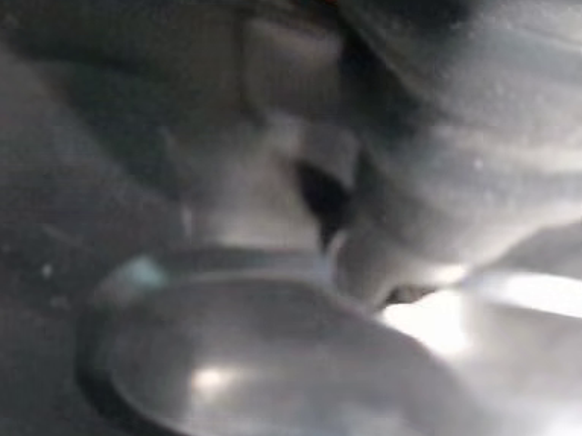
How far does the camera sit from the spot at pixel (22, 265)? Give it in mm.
approximately 106 mm
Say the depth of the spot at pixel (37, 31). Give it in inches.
approximately 3.5 in
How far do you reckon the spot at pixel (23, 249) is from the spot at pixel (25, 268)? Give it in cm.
approximately 0.4 cm
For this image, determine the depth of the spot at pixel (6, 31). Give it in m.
approximately 0.089 m
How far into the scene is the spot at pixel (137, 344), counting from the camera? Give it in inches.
approximately 4.5 in
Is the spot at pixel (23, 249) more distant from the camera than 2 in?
yes
